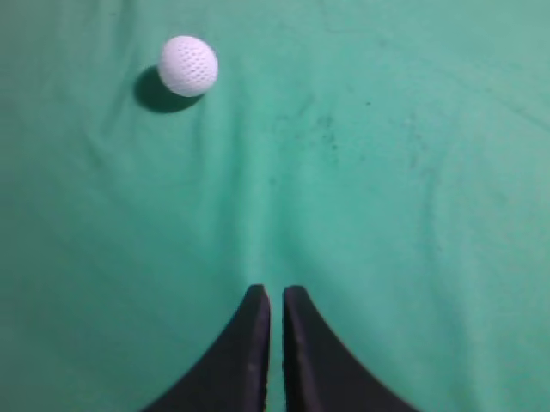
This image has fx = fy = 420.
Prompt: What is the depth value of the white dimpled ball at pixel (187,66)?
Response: That's 10.9 inches.

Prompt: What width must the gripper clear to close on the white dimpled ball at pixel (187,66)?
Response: I'd put it at 1.5 inches.

